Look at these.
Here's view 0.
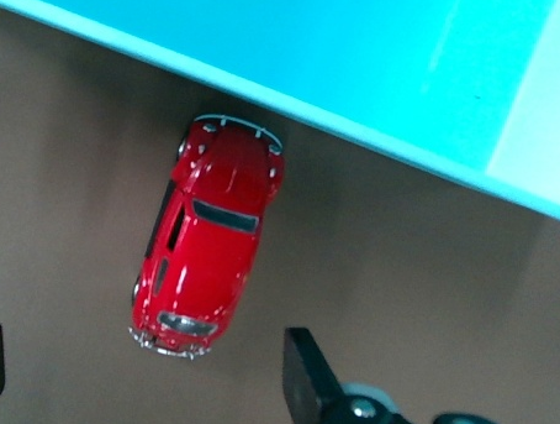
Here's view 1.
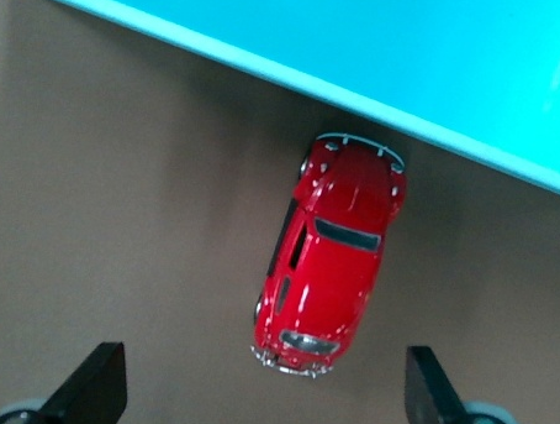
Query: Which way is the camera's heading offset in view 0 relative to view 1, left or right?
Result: right
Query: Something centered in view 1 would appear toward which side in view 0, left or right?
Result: left
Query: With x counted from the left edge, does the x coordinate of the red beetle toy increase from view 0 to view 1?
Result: yes
